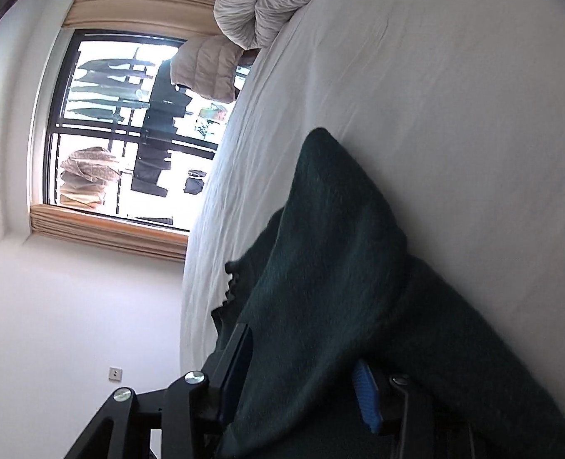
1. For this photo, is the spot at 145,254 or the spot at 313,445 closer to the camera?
spot at 313,445
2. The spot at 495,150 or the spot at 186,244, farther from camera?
spot at 186,244
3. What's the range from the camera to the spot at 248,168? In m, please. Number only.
0.427
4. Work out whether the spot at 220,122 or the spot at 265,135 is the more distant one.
spot at 220,122
